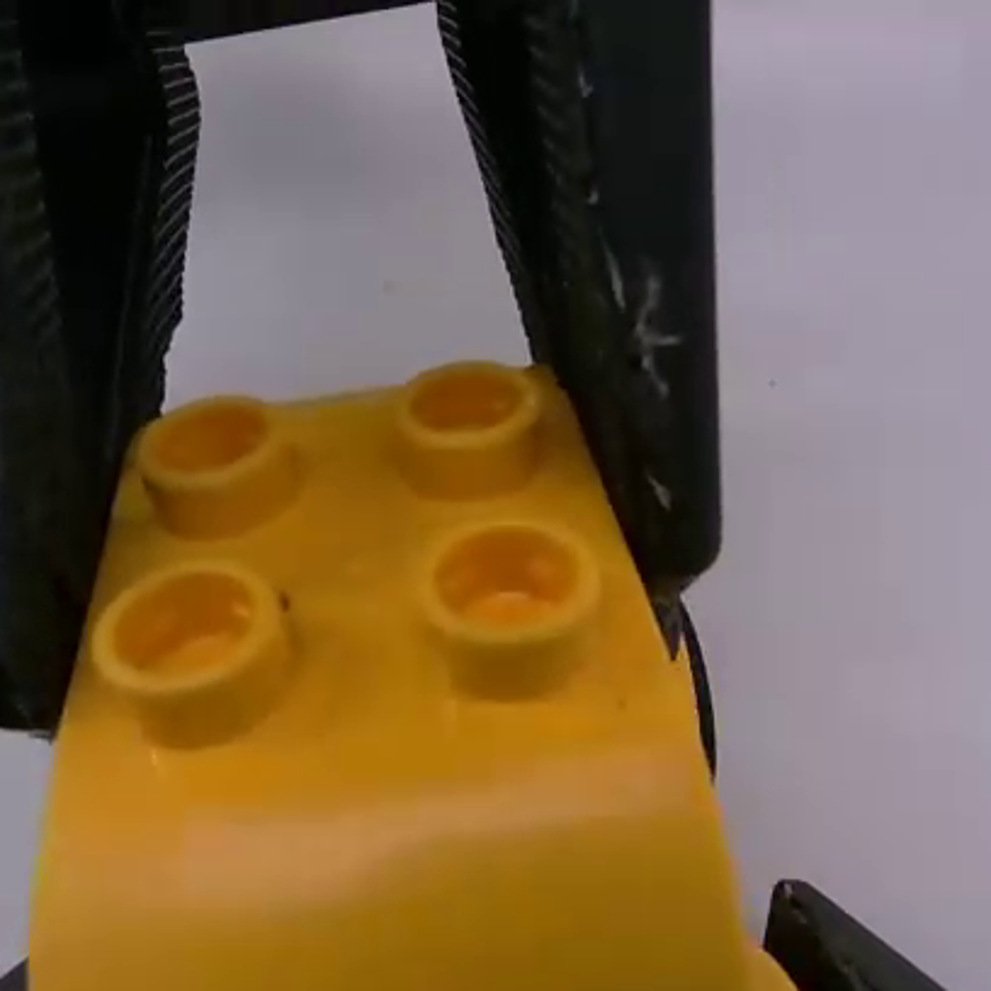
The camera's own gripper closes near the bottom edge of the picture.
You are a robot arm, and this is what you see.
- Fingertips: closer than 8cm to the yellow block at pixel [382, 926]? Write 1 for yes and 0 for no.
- 1
